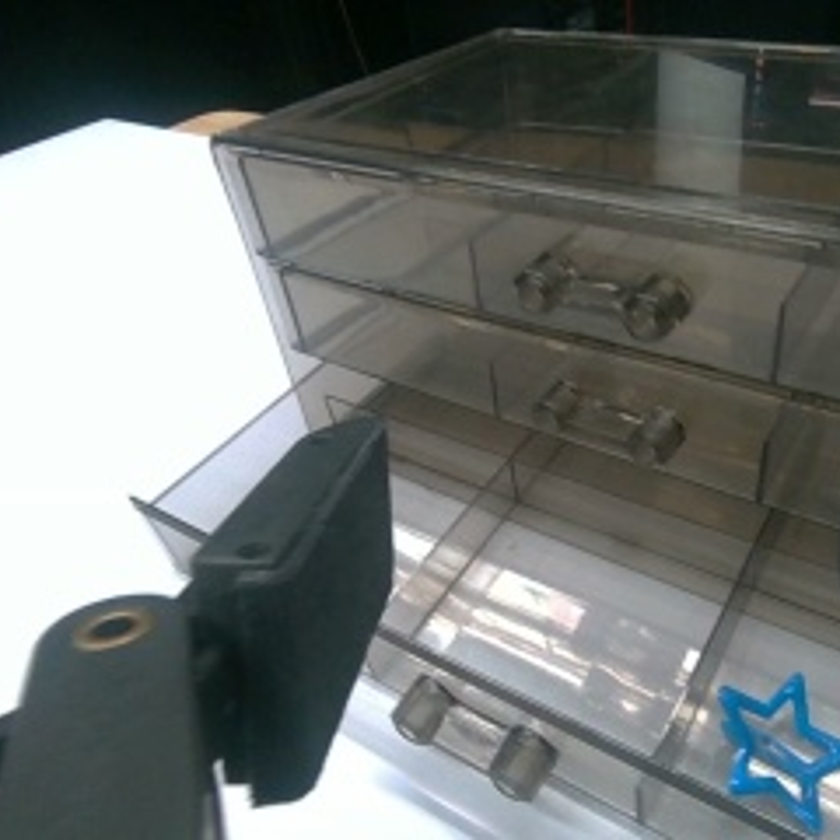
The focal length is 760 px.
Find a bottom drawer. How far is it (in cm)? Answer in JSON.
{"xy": [610, 589], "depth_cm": 20.1}
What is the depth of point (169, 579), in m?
0.217
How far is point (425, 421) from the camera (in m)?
0.224
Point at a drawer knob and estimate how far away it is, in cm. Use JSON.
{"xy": [652, 306], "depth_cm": 14.6}
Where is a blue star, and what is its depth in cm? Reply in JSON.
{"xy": [754, 743], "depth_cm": 15.8}
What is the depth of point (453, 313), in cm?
18.7
